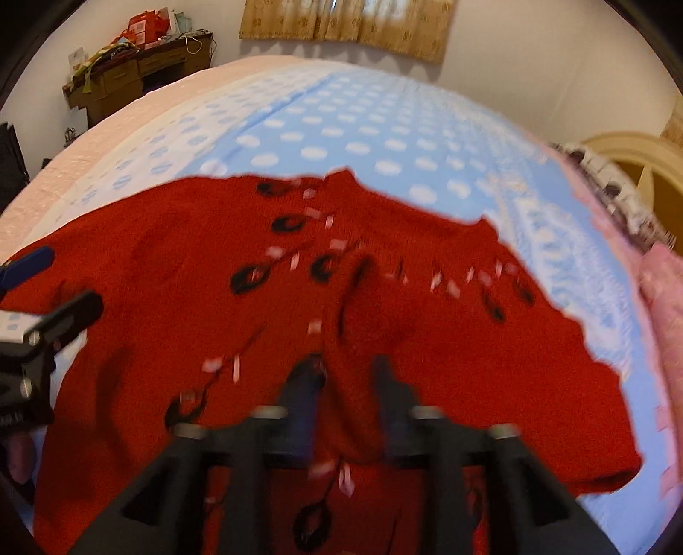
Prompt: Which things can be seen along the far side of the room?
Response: a wooden desk, a red box and curtains

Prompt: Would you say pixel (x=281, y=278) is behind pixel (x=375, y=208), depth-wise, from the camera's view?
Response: no

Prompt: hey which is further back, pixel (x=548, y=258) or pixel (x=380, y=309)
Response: pixel (x=548, y=258)

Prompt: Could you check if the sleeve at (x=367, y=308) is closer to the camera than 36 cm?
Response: yes

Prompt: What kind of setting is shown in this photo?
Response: It is a bedroom, with a bed filling most of the view.

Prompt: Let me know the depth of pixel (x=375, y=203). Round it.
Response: 22 cm

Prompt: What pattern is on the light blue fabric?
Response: white polka dots

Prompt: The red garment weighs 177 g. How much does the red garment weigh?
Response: 177 g

